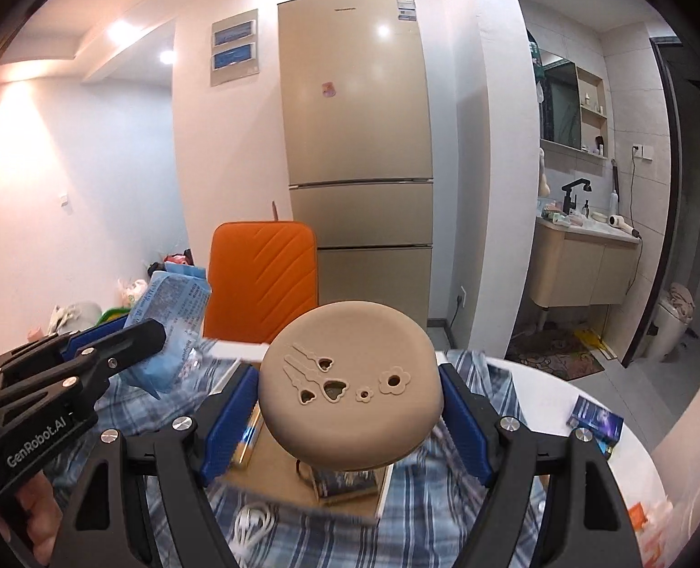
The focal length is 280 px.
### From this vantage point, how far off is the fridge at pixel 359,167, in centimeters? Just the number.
90.2

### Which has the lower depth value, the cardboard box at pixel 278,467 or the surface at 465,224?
cardboard box at pixel 278,467

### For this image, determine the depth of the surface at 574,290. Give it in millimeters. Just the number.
1061

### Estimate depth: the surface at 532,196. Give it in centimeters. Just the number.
92.8

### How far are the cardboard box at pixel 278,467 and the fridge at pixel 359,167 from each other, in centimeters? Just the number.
89.2

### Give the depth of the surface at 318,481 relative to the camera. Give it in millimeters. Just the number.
227

